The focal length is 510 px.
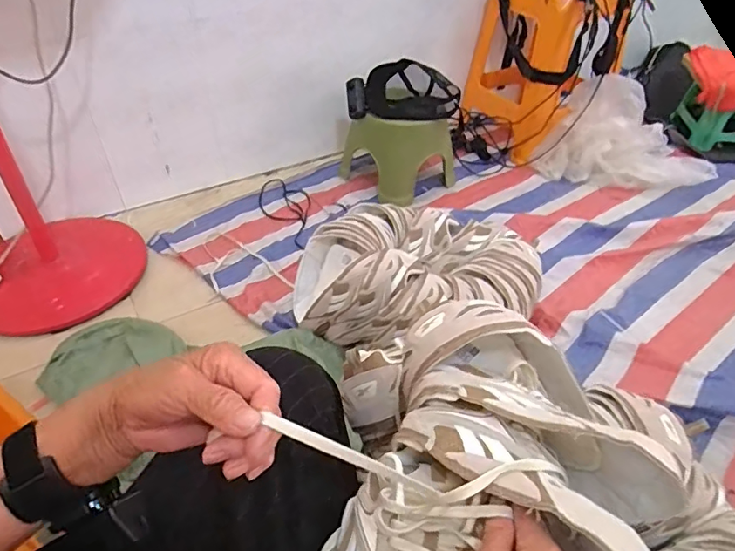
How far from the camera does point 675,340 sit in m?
1.072

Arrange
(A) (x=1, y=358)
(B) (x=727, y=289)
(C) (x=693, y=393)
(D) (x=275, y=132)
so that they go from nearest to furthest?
(C) (x=693, y=393) < (A) (x=1, y=358) < (B) (x=727, y=289) < (D) (x=275, y=132)

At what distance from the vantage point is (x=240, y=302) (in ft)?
3.859

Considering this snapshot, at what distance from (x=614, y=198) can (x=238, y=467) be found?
59.26 inches

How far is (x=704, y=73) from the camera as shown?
1.671 meters

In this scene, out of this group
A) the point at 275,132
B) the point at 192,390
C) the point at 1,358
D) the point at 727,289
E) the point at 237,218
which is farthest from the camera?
the point at 275,132

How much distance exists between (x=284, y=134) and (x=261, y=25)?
0.320 meters

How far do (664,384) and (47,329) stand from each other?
1.296 meters

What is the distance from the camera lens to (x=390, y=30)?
1.621 metres

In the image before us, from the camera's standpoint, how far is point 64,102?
4.318 ft

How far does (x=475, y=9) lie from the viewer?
1.609m

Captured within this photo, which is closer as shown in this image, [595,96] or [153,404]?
[153,404]

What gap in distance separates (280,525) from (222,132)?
1371mm

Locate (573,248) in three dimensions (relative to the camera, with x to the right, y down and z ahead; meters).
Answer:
(0.529, -0.068, 1.321)

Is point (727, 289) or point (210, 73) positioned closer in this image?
point (727, 289)

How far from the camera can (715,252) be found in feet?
4.329

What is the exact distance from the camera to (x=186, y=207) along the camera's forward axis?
158.8 centimetres

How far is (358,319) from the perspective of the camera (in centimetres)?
97.2

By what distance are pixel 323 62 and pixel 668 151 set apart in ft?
4.059

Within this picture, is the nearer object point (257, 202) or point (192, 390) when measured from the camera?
point (192, 390)

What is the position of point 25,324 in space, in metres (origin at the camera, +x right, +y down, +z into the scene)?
(-0.787, 0.113, 1.148)

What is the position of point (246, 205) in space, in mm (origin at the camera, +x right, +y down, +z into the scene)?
(-369, -213, 1538)

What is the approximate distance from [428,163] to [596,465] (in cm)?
124.7
